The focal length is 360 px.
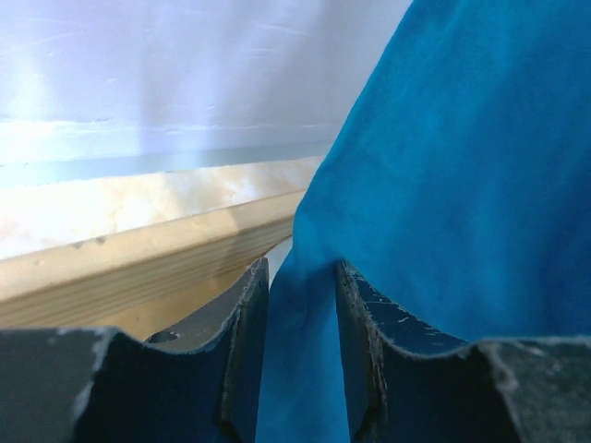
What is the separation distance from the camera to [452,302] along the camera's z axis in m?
0.15

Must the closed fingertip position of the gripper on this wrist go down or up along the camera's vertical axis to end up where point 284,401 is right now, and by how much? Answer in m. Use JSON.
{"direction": "down", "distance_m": 0.053}

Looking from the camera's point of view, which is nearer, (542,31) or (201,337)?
(201,337)

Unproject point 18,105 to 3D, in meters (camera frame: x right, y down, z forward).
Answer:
(-0.166, -0.069, 0.211)

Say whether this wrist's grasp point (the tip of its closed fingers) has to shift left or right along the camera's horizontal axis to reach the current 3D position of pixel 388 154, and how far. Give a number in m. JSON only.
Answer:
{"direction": "right", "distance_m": 0.033}

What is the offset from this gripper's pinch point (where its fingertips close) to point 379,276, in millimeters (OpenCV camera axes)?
(32, 3, 1)

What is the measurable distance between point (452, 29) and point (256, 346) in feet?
0.43

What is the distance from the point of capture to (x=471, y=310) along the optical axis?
15.0cm

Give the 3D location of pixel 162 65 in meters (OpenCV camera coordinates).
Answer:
(-0.092, -0.104, 0.237)

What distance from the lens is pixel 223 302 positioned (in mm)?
98

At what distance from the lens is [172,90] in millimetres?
257

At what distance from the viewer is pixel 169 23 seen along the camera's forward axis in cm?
21.8

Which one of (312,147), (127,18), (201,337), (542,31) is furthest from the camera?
(312,147)

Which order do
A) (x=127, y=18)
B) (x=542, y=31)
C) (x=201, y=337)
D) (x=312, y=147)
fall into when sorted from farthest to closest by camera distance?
1. (x=312, y=147)
2. (x=127, y=18)
3. (x=542, y=31)
4. (x=201, y=337)

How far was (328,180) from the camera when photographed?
13.4cm

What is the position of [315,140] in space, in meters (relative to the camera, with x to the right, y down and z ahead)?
(0.016, -0.086, 0.381)

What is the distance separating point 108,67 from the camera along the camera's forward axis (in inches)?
8.71

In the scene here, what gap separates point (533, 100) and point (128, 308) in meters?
0.19

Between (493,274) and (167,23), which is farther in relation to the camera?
(167,23)

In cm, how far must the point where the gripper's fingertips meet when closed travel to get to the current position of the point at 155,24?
17.6

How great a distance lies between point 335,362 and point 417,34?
0.423ft

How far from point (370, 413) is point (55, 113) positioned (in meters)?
0.25

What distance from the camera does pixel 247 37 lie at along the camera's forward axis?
0.829 ft

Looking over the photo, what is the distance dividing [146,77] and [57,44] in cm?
5.2

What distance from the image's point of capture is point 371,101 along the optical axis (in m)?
0.13

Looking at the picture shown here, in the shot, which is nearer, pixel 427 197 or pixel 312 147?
pixel 427 197

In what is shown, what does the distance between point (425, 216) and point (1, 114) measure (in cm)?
24.0
